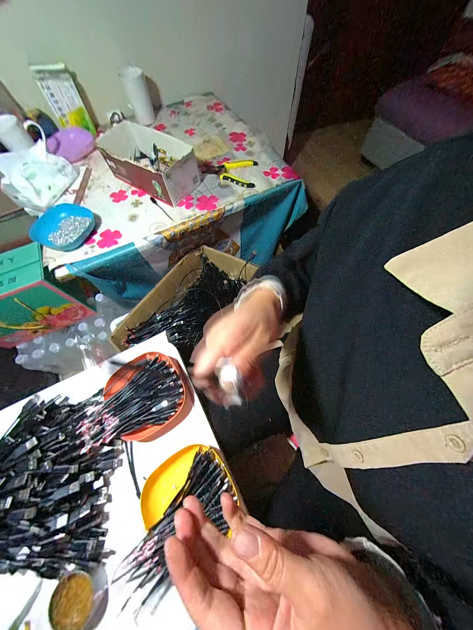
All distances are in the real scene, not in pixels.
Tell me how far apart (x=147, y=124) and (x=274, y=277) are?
870 millimetres

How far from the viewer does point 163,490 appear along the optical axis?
0.337m

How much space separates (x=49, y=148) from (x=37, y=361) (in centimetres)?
73.5

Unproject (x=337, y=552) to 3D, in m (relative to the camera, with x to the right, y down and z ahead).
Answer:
(0.082, 0.192, 0.165)

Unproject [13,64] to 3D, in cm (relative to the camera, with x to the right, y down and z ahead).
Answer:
(-67.4, -75.7, 61.6)

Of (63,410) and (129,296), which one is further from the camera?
(129,296)

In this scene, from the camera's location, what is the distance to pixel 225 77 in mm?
647

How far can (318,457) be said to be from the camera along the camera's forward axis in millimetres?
311

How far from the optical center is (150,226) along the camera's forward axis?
546 mm

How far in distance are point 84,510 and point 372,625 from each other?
393mm

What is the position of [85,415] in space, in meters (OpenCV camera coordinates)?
(-0.272, 0.181, 0.367)

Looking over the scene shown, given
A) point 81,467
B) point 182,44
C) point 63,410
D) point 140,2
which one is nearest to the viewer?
point 81,467

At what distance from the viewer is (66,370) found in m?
0.875

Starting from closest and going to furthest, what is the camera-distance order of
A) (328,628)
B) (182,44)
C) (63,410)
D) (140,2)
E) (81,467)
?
(328,628)
(81,467)
(63,410)
(140,2)
(182,44)

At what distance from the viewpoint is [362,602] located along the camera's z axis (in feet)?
0.421

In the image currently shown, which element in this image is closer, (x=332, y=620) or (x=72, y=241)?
(x=332, y=620)

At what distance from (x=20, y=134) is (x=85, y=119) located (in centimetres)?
19.5

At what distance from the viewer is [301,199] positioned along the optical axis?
67.1cm

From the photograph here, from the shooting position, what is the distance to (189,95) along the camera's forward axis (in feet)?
2.551

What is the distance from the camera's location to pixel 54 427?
34.3cm

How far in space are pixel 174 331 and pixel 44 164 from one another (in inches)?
21.49

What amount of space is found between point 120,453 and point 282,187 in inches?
29.66

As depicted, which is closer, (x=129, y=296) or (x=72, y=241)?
(x=72, y=241)
